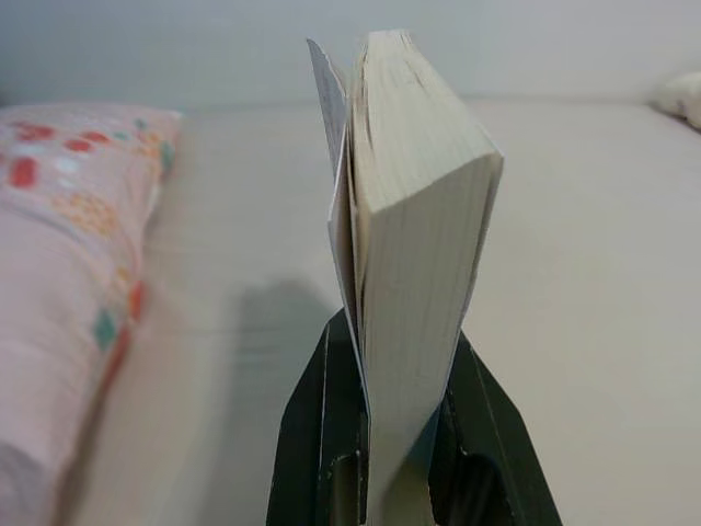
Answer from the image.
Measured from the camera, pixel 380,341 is 6.2 centimetres away.
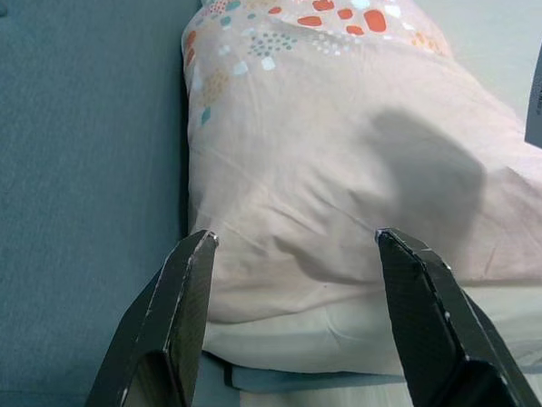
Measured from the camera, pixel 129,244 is 35.0 centimetres away.
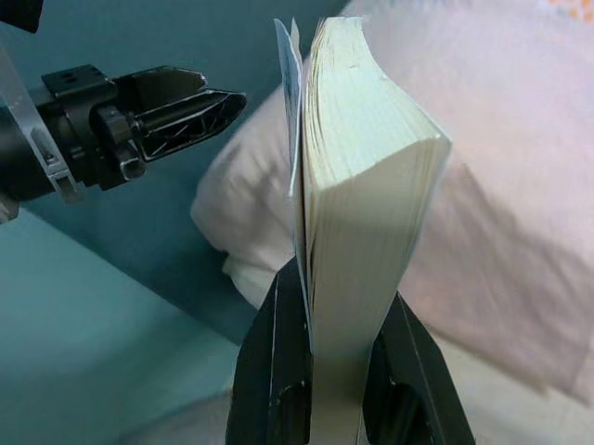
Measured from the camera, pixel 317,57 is 8.8 centimetres away.
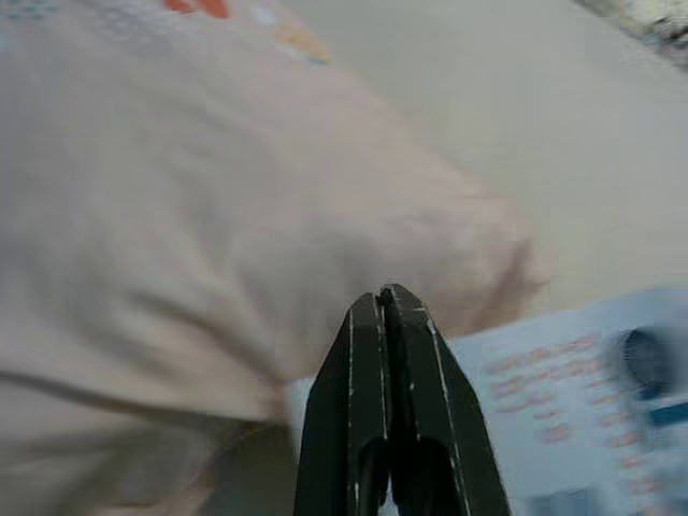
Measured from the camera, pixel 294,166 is 21.0 centimetres away.
